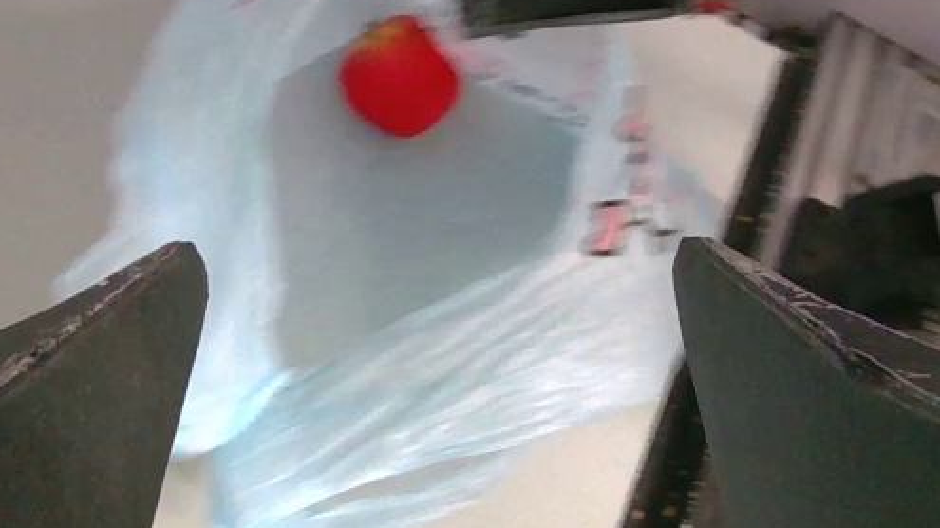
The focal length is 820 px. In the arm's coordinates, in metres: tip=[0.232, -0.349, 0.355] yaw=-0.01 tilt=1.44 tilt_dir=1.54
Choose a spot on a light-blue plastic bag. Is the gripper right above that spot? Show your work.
Light-blue plastic bag: at (376, 382)
Going straight down, the gripper lands at: (363, 426)
Gap right in the picture ~ 0.003 m
Gap up in the picture ~ 0.012 m
Picture right, in the arm's axes = (cos(yaw), sin(yaw)) = (cos(-0.01), sin(-0.01)) = (1.000, -0.010)
Picture up, in the arm's axes = (-sin(yaw), cos(yaw)) = (0.010, 1.000)
Move = gap right * picture right + gap up * picture up = 0.003 * (1.000, -0.010) + 0.012 * (0.010, 1.000) = (0.003, 0.012) m
Goal = tip + move = (0.232, -0.349) + (0.003, 0.012) = (0.235, -0.337) m
Distance to move = sqrt(0.003**2 + 0.012**2) = 0.012 m
Lined up (within 0.02 m)? 0.012 < 0.02, so yes
